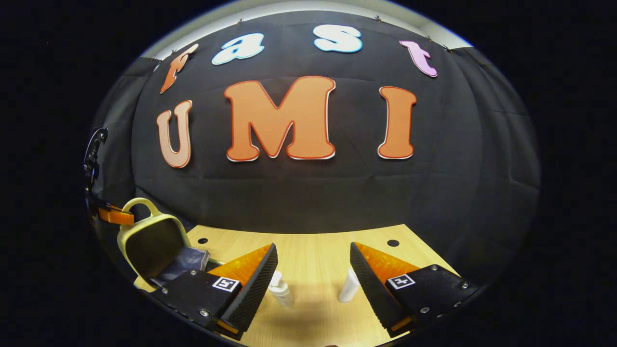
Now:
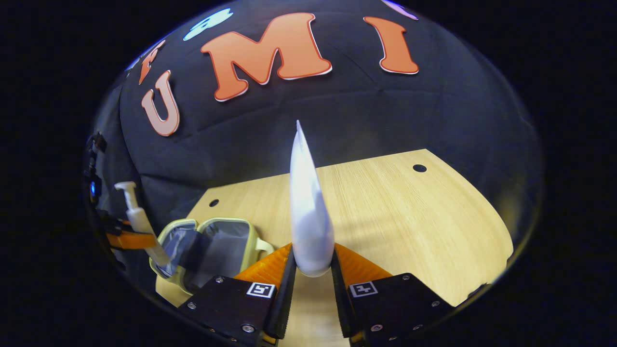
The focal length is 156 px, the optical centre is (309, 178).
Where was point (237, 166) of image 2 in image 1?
[231, 218]
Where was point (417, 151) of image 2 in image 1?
[395, 226]
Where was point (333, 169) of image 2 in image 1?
[316, 238]
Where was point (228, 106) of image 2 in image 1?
[237, 167]
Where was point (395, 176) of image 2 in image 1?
hidden
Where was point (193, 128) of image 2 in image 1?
[199, 172]
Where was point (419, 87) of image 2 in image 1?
[408, 171]
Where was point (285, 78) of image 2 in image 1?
[292, 157]
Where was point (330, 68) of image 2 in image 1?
[333, 154]
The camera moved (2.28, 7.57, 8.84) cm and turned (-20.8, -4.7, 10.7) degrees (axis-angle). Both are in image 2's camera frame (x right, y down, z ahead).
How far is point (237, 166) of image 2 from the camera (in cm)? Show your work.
Match in image 1: (231, 218)
Lens distortion: too large to triangulate
Depth by eye ≈ 60.0 cm
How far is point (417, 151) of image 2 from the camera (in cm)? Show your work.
Match in image 1: (395, 226)
Lens distortion: too large to triangulate
Depth by eye ≈ 57.4 cm
